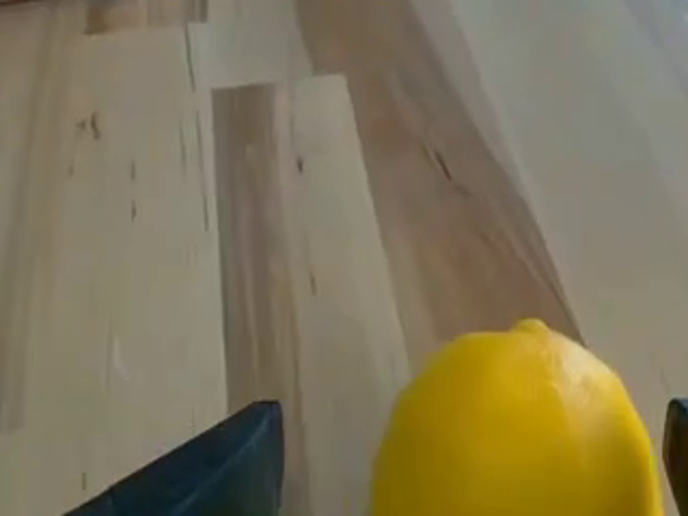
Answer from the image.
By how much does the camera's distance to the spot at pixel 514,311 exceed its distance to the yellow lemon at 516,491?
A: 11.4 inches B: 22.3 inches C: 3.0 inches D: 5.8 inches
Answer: C
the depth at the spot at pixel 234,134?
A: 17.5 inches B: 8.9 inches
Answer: B
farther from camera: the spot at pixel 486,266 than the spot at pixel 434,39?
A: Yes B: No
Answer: B
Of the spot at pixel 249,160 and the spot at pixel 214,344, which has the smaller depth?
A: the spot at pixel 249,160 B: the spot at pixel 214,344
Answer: B
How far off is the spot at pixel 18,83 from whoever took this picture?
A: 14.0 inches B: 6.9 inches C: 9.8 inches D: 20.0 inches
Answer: C
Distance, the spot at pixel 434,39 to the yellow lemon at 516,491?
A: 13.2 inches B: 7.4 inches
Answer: B
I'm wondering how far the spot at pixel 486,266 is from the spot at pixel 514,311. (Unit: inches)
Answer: 0.6 inches
